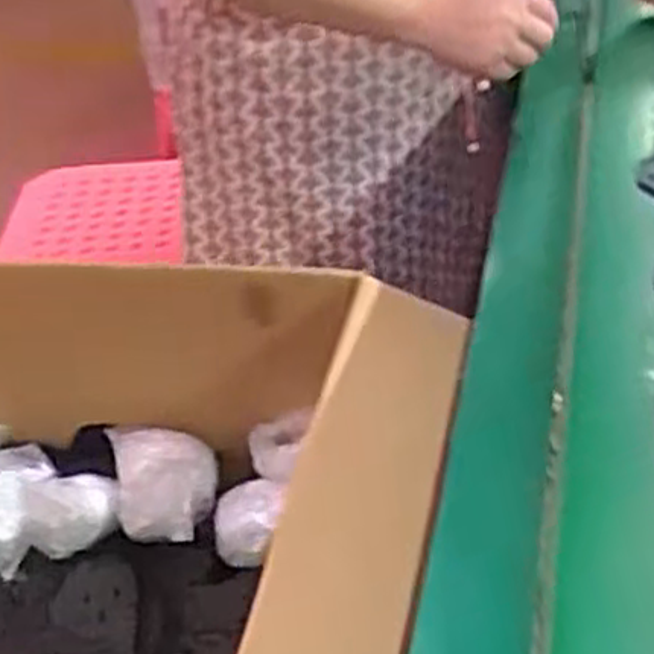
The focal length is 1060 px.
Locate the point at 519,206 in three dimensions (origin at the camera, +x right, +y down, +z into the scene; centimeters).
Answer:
(13.6, -8.5, 74.7)

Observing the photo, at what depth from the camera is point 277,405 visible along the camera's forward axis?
1.008 metres

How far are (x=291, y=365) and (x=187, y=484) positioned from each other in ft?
0.479

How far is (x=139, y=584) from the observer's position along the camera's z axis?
3.020 feet

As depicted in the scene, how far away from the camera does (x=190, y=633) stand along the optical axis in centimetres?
92.1

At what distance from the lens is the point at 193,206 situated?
1.078m

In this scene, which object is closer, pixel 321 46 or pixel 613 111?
pixel 613 111

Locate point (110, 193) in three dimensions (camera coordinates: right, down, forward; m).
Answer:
(-0.299, -0.183, 1.515)

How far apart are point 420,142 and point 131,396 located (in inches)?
14.65

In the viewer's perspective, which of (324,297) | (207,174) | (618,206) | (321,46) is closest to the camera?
(618,206)

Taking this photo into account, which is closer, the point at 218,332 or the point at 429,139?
the point at 218,332

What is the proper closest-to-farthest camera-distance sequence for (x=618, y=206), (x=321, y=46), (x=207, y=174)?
(x=618, y=206)
(x=321, y=46)
(x=207, y=174)

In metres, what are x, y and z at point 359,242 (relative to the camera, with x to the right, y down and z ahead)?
(0.033, -0.083, 1.058)

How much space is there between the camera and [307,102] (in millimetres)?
994

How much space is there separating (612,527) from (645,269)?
204 millimetres

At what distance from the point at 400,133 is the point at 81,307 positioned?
34.8 cm

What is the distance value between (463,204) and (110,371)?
40.5 centimetres

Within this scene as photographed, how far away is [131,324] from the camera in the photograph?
0.937 metres

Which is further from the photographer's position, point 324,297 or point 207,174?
point 207,174

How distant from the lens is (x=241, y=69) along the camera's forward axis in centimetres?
99.7

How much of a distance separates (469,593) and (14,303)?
63.1 centimetres

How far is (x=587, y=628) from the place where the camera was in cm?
53.7

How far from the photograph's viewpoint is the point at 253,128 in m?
1.014
